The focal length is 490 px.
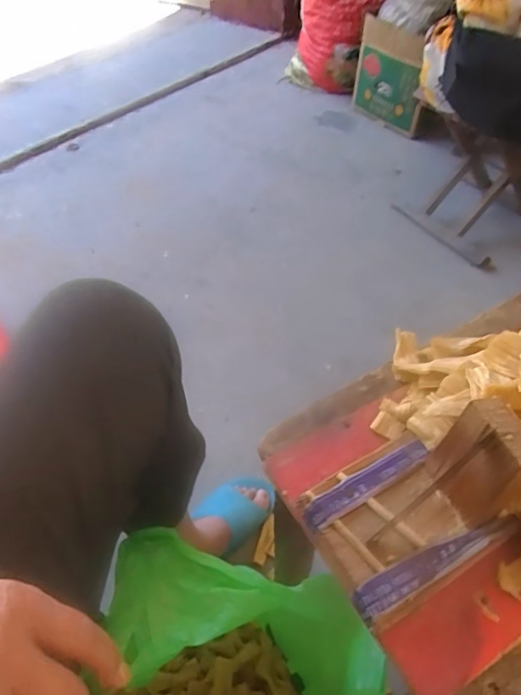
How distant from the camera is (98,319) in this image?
39.8 centimetres

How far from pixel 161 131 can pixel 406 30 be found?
75.8cm

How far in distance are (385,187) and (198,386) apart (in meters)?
0.824

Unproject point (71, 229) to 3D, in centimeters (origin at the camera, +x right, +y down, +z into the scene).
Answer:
(-46.4, -28.8, 121.3)

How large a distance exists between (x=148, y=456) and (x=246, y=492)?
357 mm

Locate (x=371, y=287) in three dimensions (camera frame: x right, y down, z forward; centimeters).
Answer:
(25.9, -14.0, 117.2)

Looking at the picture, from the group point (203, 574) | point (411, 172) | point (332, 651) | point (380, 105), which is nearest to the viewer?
point (203, 574)

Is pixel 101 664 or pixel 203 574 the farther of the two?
pixel 203 574

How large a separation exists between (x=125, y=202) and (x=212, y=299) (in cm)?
39.3

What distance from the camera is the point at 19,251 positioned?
1181 millimetres

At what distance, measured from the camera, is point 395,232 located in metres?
1.300

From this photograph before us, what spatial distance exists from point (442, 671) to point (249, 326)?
85.5cm

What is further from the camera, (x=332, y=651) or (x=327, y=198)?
(x=327, y=198)

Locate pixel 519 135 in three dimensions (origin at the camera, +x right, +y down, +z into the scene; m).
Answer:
(0.489, -0.399, 0.966)

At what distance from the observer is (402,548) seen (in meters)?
0.282

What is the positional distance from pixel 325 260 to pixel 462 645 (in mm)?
1054

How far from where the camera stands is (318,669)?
452 millimetres

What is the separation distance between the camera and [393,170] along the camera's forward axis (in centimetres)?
143.4

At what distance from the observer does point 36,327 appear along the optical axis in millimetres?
396

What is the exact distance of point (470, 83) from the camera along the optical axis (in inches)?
38.69

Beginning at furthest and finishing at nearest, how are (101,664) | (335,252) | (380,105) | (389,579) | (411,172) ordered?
(380,105), (411,172), (335,252), (389,579), (101,664)

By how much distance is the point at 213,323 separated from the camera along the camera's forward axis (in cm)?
106.9

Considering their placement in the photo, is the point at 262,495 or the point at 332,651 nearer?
the point at 332,651
